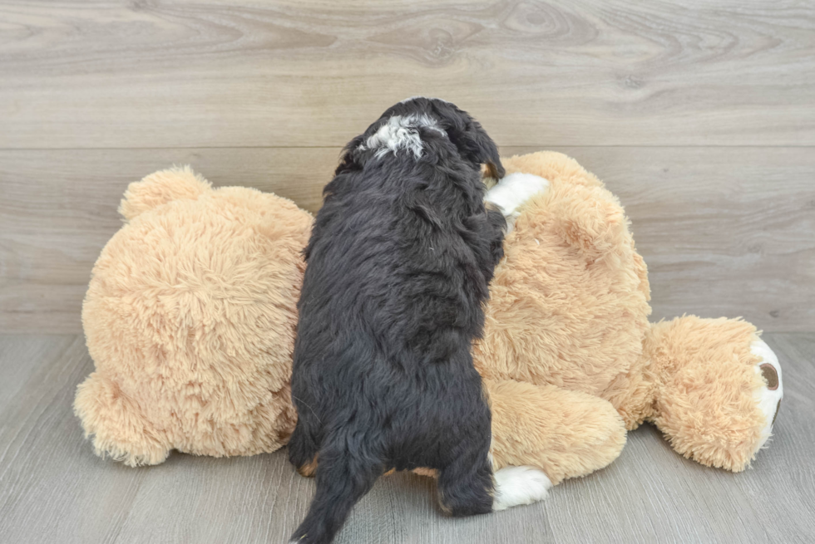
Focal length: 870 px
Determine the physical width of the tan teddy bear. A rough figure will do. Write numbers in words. twenty-seven centimetres
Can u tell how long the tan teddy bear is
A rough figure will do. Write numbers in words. sixty-two centimetres
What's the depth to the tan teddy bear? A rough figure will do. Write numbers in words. seventy-nine centimetres
